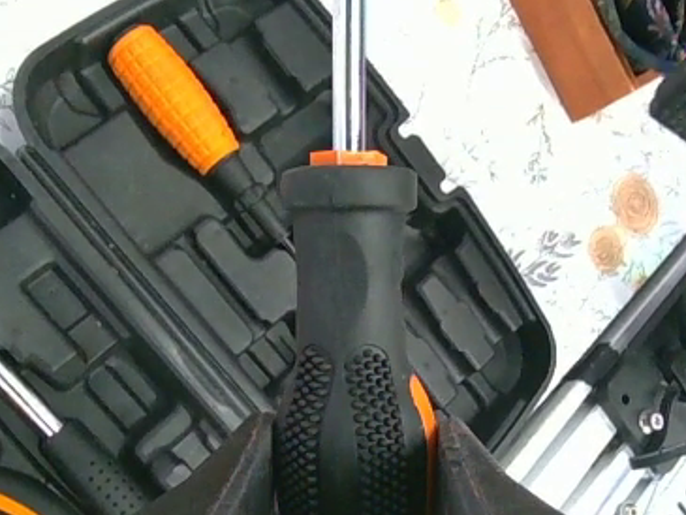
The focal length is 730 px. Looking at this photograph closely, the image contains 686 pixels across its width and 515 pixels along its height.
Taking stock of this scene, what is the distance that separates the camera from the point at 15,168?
275 mm

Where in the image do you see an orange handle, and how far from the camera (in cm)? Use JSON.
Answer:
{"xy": [177, 98], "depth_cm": 30.9}

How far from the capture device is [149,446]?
11.21 inches

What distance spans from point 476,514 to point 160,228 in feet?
0.793

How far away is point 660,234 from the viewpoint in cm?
45.6

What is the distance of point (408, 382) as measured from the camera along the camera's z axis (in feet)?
0.425

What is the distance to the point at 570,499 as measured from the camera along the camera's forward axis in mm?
383

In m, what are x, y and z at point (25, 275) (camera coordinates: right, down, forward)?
(-0.117, 0.007, 0.275)

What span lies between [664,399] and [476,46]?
0.758 ft

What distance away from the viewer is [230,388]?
0.294m

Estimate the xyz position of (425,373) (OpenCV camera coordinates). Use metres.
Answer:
(0.038, 0.054, 0.334)

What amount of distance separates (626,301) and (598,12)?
164 mm

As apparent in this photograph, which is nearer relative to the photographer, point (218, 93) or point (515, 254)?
point (218, 93)

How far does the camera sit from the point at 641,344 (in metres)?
0.416

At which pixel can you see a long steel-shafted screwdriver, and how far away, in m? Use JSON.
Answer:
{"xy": [350, 275], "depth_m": 0.125}

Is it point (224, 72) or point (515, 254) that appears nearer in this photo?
point (224, 72)

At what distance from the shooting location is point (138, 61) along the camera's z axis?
1.010ft

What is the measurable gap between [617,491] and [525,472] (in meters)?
0.066

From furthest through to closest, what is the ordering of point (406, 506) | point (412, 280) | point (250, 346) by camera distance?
1. point (412, 280)
2. point (250, 346)
3. point (406, 506)
